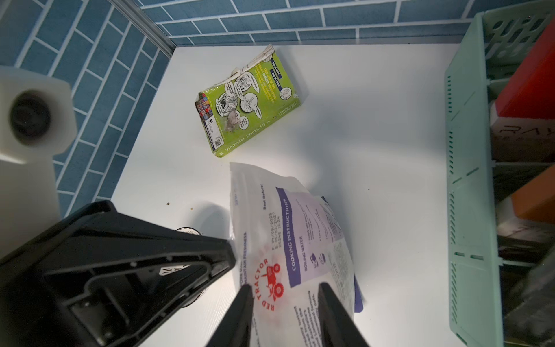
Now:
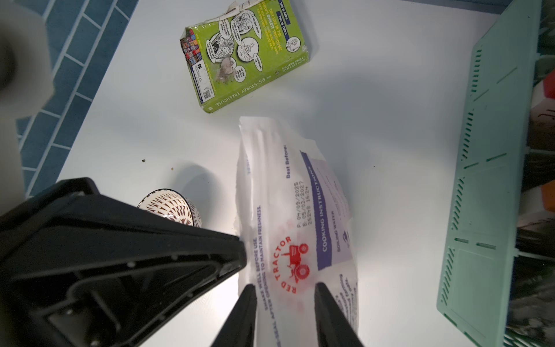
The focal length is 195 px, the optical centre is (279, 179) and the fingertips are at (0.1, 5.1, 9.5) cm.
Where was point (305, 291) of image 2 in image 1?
[281, 308]
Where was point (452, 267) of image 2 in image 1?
[456, 283]
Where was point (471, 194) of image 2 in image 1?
[461, 207]
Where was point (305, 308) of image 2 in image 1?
[281, 324]
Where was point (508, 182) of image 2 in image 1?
[483, 194]
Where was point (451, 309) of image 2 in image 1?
[461, 327]
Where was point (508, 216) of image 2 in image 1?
[488, 226]
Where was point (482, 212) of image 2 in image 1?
[470, 224]
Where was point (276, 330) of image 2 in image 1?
[259, 345]
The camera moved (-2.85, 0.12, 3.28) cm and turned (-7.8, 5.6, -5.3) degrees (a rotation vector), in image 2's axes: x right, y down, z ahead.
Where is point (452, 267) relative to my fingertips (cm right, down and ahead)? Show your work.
In image 1: (456, 283)
Lens distortion: small
With the camera's turn undone = (456, 283) rotated by (7.8, -5.6, 5.3) degrees = (407, 258)
Shift in x = 407 - 452 = -45 px
Pixels from centre = 407 - 279 = 128 px
Depth = (focal length * move right - pixels from centre * move ahead) / shift = (195 * (-2.85) - 128 * 3.28) / (-45) = (-555.75 - 419.84) / (-45) = -975.59 / (-45) = 21.7 cm
Right of the camera ≈ 19.2 cm
Down from the camera ≈ 9.1 cm
From the fingertips = (right, down, depth) - fingertips = (19.2, 9.1, 21.7) - (0.1, 5.1, 9.5) = (19.1, 4.0, 12.2) cm
Between the fingers? no
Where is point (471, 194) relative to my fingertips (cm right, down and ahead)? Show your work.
In image 1: (461, 207)
Lens distortion: small
With the camera's turn undone = (461, 207) rotated by (7.8, -5.6, 5.3) degrees = (424, 193)
Shift in x = 424 - 471 = -47 px
Pixels from centre = 424 - 279 = 145 px
Depth = (focal length * move right - pixels from centre * move ahead) / shift = (195 * (-2.85) - 145 * 3.28) / (-47) = (-555.75 - 475.6) / (-47) = -1031.35 / (-47) = 21.9 cm
Right of the camera ≈ 21.6 cm
Down from the camera ≈ 1.5 cm
From the fingertips = (right, down, depth) - fingertips = (21.6, 1.5, 21.9) - (0.1, 5.1, 9.5) = (21.5, -3.6, 12.4) cm
Between the fingers? no
